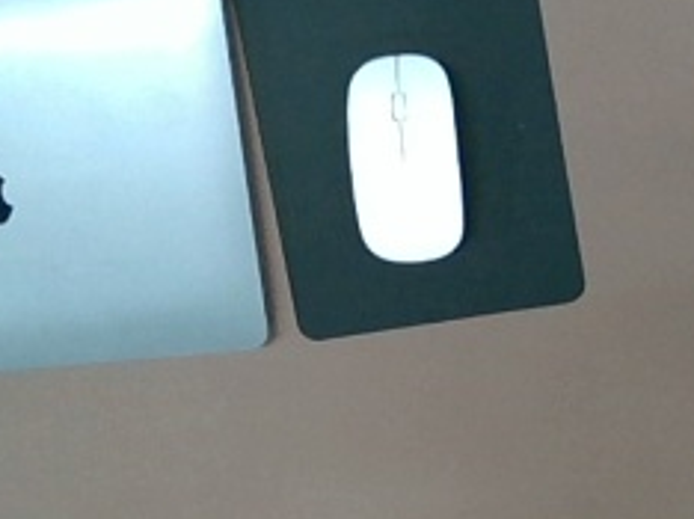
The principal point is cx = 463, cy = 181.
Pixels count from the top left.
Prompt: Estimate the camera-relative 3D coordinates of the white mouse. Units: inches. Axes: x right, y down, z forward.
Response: (-1.2, -0.9, 24.0)

